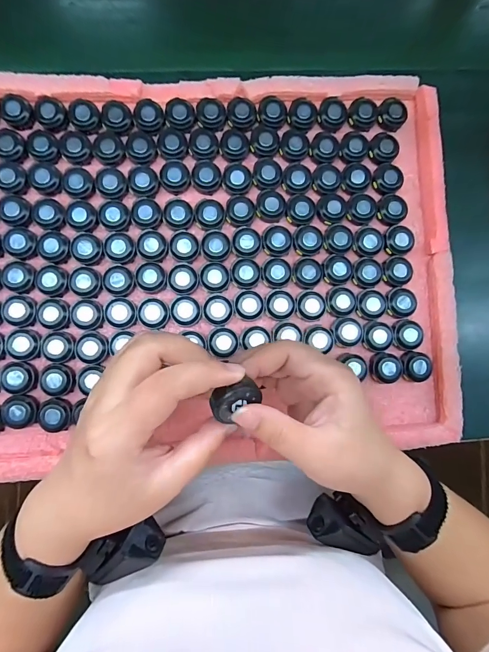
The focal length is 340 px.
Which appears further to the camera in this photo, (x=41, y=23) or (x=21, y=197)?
(x=41, y=23)

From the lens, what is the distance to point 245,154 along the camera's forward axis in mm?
341

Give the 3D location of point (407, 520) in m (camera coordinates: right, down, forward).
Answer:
(0.115, 0.137, 0.238)

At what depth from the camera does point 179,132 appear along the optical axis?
342 mm

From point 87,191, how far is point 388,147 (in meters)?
0.302

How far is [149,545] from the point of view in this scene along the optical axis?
236 millimetres

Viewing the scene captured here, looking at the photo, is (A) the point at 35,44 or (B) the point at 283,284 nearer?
(B) the point at 283,284

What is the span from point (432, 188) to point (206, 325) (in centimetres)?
26.8

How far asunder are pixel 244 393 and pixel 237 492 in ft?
0.638

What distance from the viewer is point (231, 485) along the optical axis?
343 millimetres

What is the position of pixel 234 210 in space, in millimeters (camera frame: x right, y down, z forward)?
(-10, -112, 333)

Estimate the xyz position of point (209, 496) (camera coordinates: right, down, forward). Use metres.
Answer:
(-0.035, 0.169, 0.338)

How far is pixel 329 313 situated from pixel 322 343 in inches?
1.23

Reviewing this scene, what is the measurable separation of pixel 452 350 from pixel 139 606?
33.7 centimetres

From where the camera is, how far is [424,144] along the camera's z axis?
1.155 feet

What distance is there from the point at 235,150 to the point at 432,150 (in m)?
0.201

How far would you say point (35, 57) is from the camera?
18.42 inches

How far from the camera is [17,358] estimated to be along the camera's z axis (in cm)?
31.3

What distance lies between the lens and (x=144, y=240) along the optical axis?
32.6 centimetres

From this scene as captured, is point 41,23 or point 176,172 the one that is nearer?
point 176,172

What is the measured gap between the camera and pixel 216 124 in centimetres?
34.2
